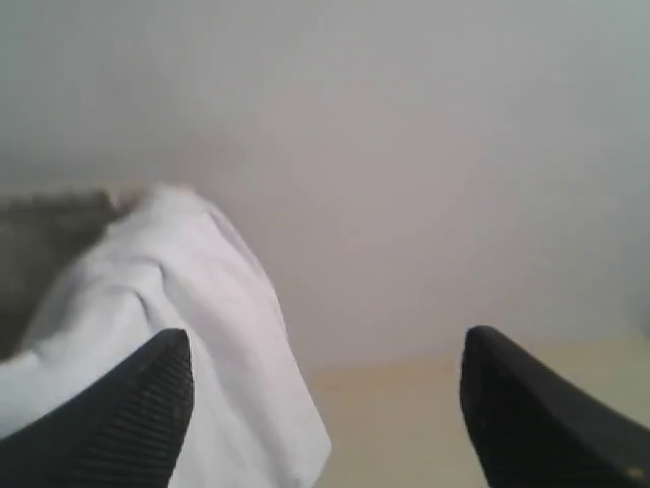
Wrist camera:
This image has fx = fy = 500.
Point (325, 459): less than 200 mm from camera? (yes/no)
no

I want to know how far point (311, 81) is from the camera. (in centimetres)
about 45.1 cm

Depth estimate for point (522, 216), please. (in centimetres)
about 55.6 cm

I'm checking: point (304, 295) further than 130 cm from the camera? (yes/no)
no

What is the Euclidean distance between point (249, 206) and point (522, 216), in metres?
about 0.299 m

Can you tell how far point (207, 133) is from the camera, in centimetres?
about 46.7 cm

